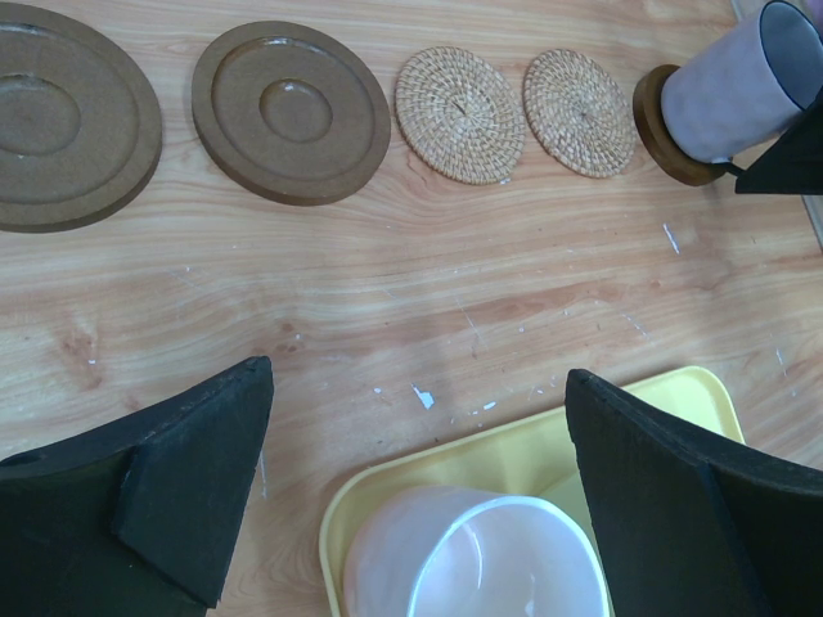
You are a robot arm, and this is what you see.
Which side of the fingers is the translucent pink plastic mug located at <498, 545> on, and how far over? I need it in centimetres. right by 3.9
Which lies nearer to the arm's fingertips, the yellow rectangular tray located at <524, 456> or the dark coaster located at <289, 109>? yellow rectangular tray
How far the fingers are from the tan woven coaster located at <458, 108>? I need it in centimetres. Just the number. 24.0
